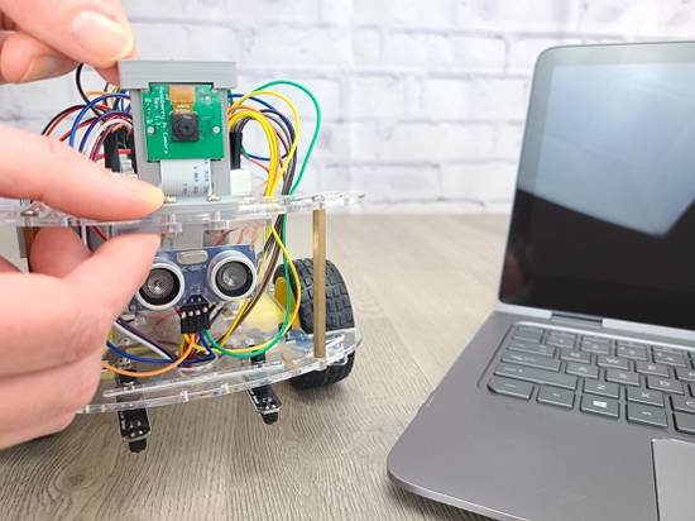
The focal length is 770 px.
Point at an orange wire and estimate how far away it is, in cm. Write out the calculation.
Pixel: (154, 371)
Endpoints: (105, 368), (192, 349)
Apparent size = sqrt((192 - 105)**2 + (368 - 349)**2) = 89 px
Real size ~ 2.9 cm
Depth = focal length * real size / apparent size = 770 * 2.9 / 89 = 25.1 cm
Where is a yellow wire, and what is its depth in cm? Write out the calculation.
Pixel: (293, 312)
Endpoints: (243, 353), (293, 262)
Apparent size = sqrt((293 - 243)**2 + (353 - 262)**2) = 104 px
Real size ~ 3.8 cm
Depth = focal length * real size / apparent size = 770 * 3.8 / 104 = 28.1 cm
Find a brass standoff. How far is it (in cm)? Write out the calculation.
Pixel: (320, 283)
Endpoints: (319, 358), (321, 206)
Apparent size = sqrt((321 - 319)**2 + (358 - 206)**2) = 152 px
Real size ~ 5.2 cm
Depth = focal length * real size / apparent size = 770 * 5.2 / 152 = 26.3 cm
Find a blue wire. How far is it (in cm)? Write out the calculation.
Pixel: (161, 359)
Endpoints: (106, 345), (214, 358)
Apparent size = sqrt((214 - 106)**2 + (358 - 345)**2) = 109 px
Real size ~ 3.8 cm
Depth = focal length * real size / apparent size = 770 * 3.8 / 109 = 26.8 cm
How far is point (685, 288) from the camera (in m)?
0.300
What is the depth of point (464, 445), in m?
0.234
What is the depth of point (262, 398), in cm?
26.2
